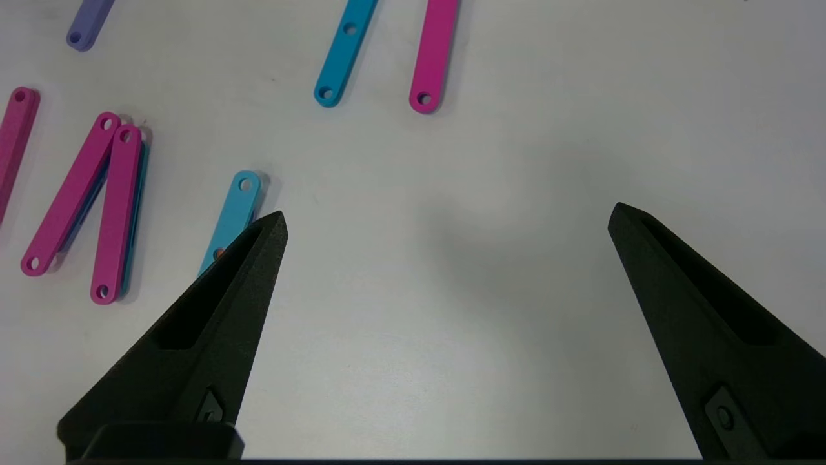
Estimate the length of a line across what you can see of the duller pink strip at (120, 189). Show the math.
Physical size ≈ 12.8 cm
Opposite edges: (103, 304), (130, 124)
Size in the image = √((130 - 103)² + (304 - 124)²) = 182 px
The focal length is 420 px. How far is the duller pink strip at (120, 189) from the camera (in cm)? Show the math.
Depth = focal length · physical size / size in the image = 420 · 12.8 / 182 = 29.5 cm
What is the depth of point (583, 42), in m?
0.280
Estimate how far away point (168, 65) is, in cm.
32.0
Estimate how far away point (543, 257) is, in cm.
26.2
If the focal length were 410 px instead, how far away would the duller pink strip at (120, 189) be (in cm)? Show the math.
Depth = focal length · physical size / size in the image = 410 · 12.8 / 182 = 28.8 cm
